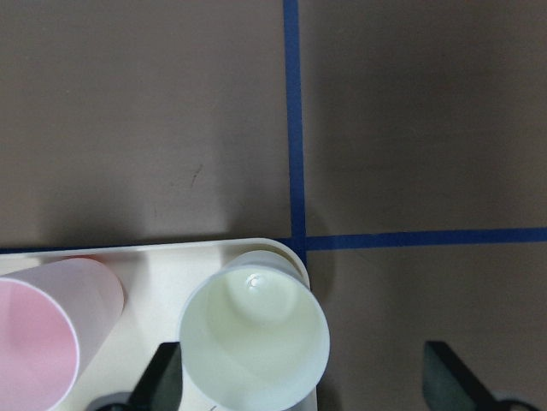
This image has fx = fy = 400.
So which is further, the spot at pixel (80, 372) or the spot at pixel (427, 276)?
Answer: spot at pixel (427, 276)
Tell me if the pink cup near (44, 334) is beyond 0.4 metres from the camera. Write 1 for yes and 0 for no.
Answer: 0
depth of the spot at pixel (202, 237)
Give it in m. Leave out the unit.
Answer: 0.278
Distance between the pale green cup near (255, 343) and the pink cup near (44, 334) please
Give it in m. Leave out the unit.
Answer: 0.138
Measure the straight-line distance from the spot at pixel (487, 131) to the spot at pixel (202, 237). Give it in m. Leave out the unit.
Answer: 0.207
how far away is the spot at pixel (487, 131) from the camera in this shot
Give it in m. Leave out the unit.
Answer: 0.266
